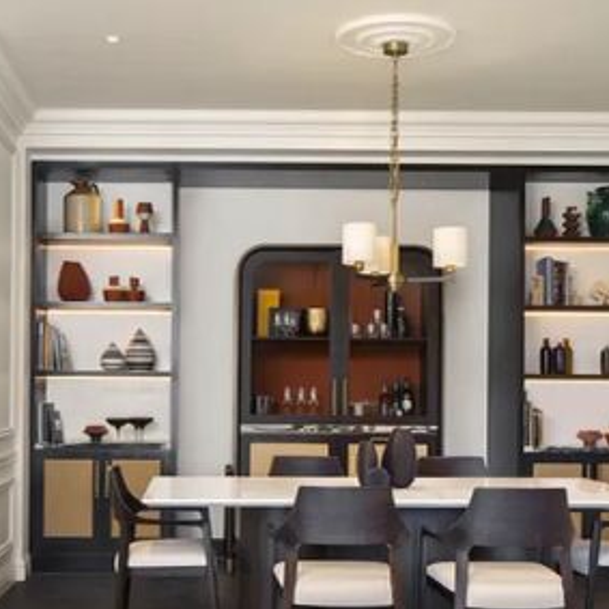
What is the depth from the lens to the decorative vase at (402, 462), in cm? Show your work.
Edge pixels: (402, 428), (398, 488)
True span across the line of sight ≈ 27.0 cm
Apparent span = sqrt((402 - 398)^2 + (488 - 428)^2) = 60 px
Focal length ≈ 1050 px
Depth = focal length * true span / apparent span = 1050 * 27.0 / 60 = 472.5 cm
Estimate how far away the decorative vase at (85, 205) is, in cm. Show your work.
Edge pixels: (82, 177), (82, 234)
True span across the line of sight ≈ 38.6 cm
Apparent span = 234 - 177 = 57 px
Depth = focal length * true span / apparent span = 1050 * 38.6 / 57 = 711.1 cm
